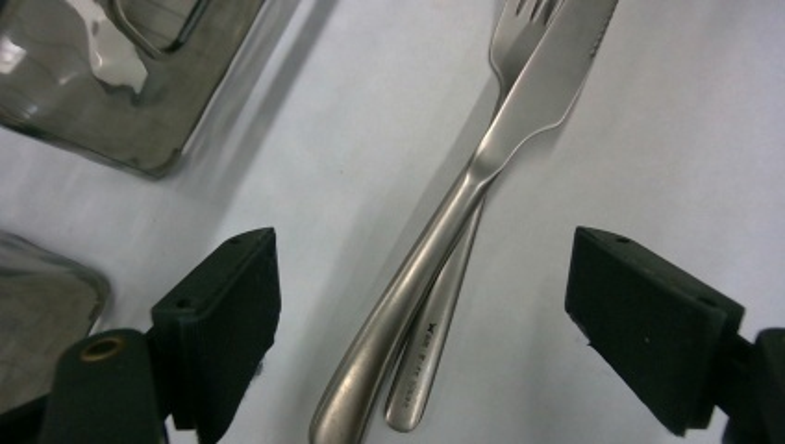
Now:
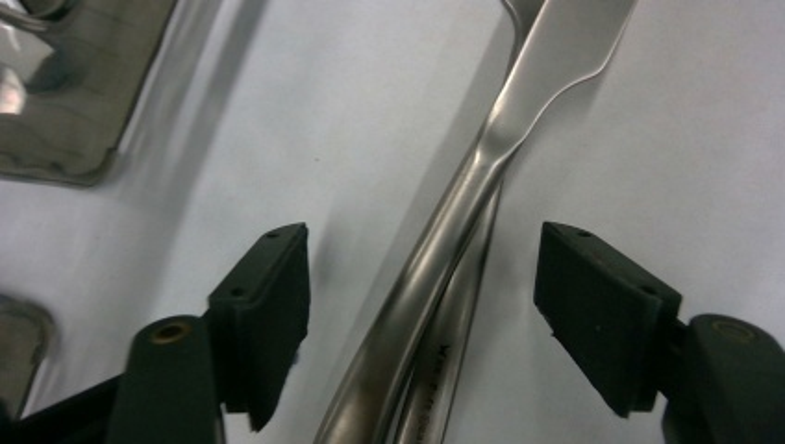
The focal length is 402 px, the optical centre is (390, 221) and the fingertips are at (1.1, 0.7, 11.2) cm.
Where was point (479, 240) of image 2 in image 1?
[464, 244]
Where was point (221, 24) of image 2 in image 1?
[274, 61]
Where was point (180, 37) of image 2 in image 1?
[241, 68]
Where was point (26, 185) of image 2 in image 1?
[104, 174]
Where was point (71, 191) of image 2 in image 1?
[139, 181]
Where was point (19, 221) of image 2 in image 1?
[90, 201]
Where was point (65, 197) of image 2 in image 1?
[132, 185]
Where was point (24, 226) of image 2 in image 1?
[95, 206]
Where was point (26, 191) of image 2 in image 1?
[102, 178]
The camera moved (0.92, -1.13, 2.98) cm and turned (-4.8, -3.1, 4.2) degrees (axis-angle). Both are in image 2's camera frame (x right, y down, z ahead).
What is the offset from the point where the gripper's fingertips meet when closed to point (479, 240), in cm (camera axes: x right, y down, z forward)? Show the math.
Same point in image 1: (464, 244)
Lens distortion: small
Corrected for the turn = (464, 244) rotated by (4.8, 3.1, -4.2) degrees = (487, 204)
Disparity in y = 204 - 240 = -36 px
Pixels from centre = 204 - 221 = -17 px
Depth = (focal length · move down - pixels from centre · move ahead) / disparity = (402 · (-1.13) - (-17) · 2.98) / (-36) = (-454.26 - (-50.66)) / (-36) = -403.6 / (-36) = 11.2 cm
Right of the camera = (x - centre x) · depth / focal length = (479 - 390) · 11.2 / 402 = 2.5 cm
Down from the camera = (y - centre y) · depth / focal length = (240 - 221) · 11.2 / 402 = 0.5 cm
From the fingertips = (right, down, depth) - fingertips = (2.5, 0.5, 11.2) - (1.1, 0.7, 11.2) = (1.4, -0.2, 0.0) cm
Is that point where the fingertips would close? yes
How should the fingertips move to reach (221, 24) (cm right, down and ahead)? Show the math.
Same point in image 1: (274, 61)
Lens distortion: small
Corrected for the turn = (274, 61) rotated by (4.8, 3.1, -4.2) degrees = (281, 32)
Disparity in x = 281 - 221 = 60 px
Pixels from centre = 281 - 390 = -109 px
Depth = (focal length · move right - pixels from centre · move ahead) / disparity = (402 · 0.92 - (-109) · 2.98) / 60 = (369.84 - (-324.82)) / 60 = 694.66 / 60 = 11.6 cm
Right of the camera = (x - centre x) · depth / focal length = (221 - 390) · 11.6 / 402 = -4.9 cm
Down from the camera = (y - centre y) · depth / focal length = (24 - 221) · 11.6 / 402 = -5.7 cm
From the fingertips = (right, down, depth) - fingertips = (-4.9, -5.7, 11.6) - (1.1, 0.7, 11.2) = (-6.0, -6.4, 0.4) cm
Is that point where the fingertips would close? no
